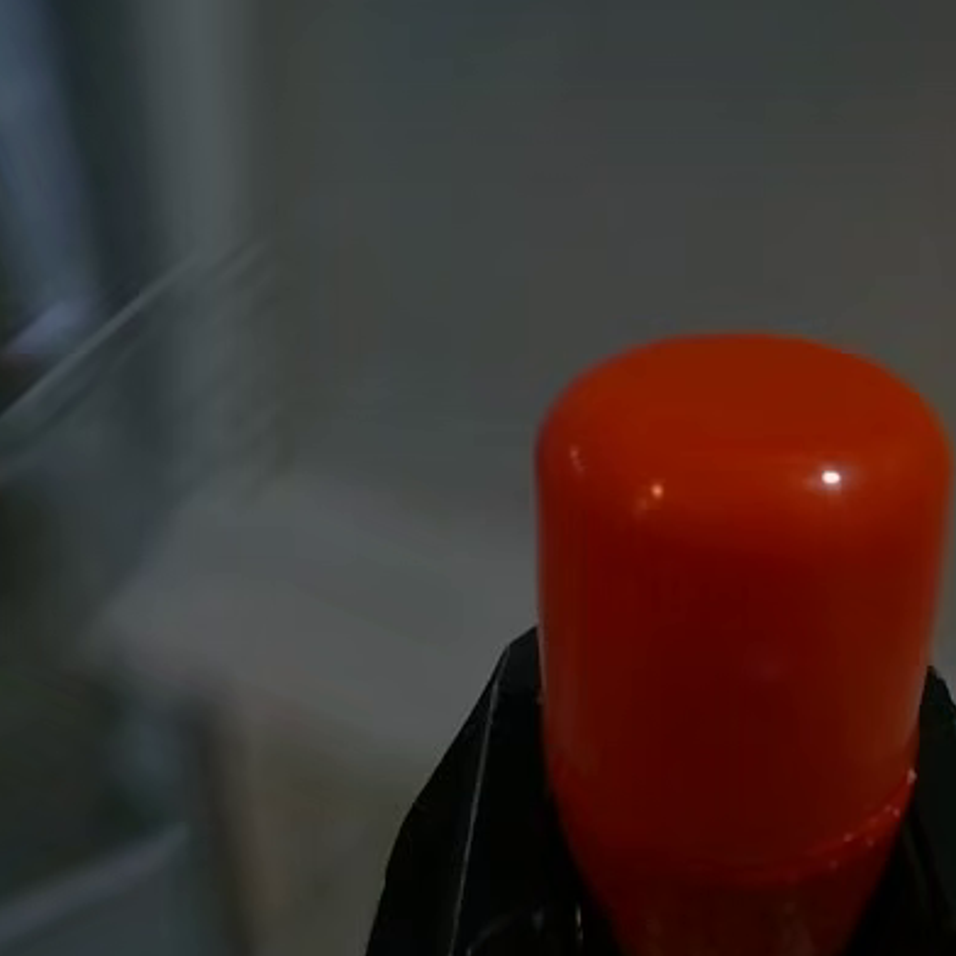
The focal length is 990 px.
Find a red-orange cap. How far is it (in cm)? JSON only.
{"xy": [745, 488], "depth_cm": 5.7}
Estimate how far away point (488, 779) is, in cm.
7.2
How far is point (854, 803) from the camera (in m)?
0.06
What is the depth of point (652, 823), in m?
0.06
